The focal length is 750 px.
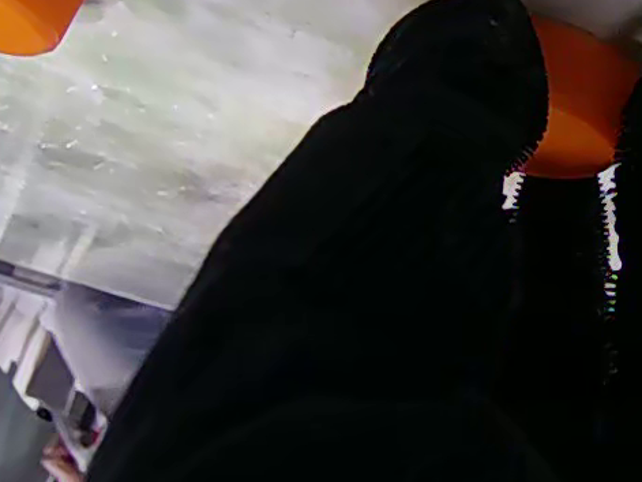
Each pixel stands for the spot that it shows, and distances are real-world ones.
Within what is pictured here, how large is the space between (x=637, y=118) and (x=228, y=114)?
0.357ft

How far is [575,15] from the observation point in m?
0.104

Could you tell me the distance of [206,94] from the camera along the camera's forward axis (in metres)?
0.186

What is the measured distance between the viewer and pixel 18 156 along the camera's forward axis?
1.089 feet

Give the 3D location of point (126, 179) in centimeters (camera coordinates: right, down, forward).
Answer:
(-7.1, -2.5, 31.4)

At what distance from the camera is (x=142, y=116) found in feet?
0.728

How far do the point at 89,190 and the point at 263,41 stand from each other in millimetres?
228

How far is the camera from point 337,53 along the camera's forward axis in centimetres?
14.0

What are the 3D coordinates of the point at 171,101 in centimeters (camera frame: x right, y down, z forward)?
(-3.5, -3.5, 20.0)

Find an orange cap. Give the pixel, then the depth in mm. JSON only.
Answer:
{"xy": [581, 97], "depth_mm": 116}

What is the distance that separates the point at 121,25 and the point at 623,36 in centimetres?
10.1

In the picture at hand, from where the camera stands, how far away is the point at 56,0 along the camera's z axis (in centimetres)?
14.2

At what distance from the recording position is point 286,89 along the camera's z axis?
16.6cm

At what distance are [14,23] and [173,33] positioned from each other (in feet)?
0.090

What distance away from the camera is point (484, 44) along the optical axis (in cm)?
9.0
